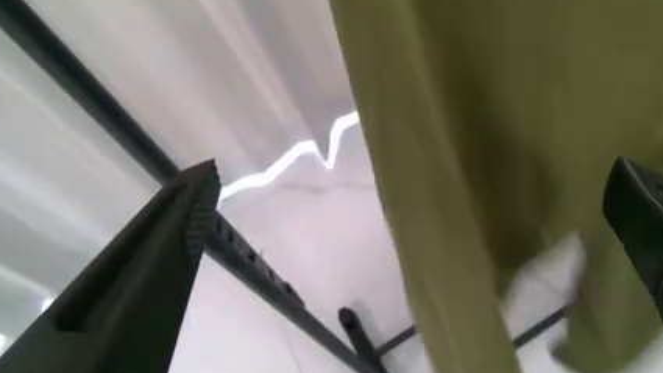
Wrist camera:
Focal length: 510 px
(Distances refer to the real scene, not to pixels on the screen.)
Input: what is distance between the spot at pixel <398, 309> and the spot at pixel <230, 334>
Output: 0.41 m
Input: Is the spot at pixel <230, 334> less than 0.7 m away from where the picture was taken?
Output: no
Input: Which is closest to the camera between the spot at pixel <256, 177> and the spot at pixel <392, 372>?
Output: the spot at pixel <392, 372>
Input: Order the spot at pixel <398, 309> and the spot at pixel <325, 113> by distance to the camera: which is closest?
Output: the spot at pixel <398, 309>
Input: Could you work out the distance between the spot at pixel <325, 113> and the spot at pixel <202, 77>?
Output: 0.35 m
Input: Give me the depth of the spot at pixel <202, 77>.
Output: 1.21 m
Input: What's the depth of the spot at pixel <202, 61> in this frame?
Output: 1.19 m
